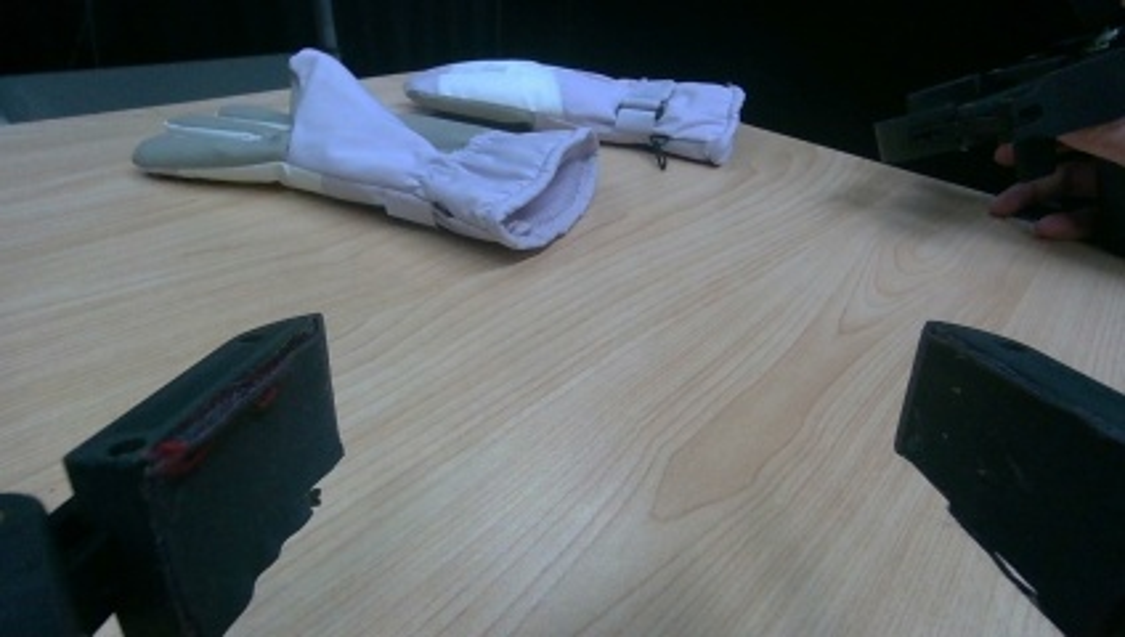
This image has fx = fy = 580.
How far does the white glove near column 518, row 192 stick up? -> I'd say 54 millimeters.
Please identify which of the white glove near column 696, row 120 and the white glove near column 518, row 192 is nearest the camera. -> Should be the white glove near column 518, row 192.
